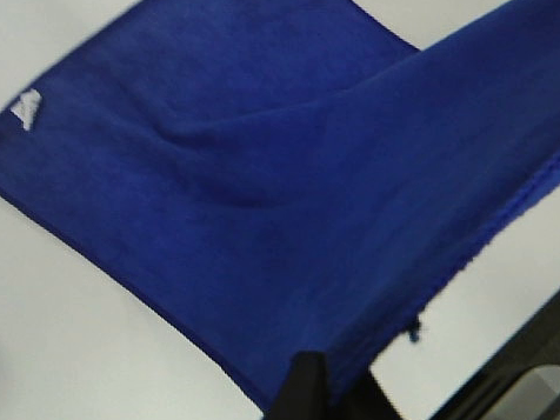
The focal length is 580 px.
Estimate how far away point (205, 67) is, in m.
0.495
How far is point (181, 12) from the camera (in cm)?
50.8
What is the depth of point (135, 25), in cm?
50.5
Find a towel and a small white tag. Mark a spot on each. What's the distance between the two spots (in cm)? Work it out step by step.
Towel: pixel (246, 197), depth ~ 47.4 cm
Small white tag: pixel (25, 108), depth ~ 47.8 cm
Difference across the image ~ 19.4 cm
Depth difference = 47.8 - 47.4 = 0.4 cm
Straight-line distance = sqrt(difference across the image**2 + depth difference**2) = sqrt(19.4**2 + 0.4**2) = 19.4 cm
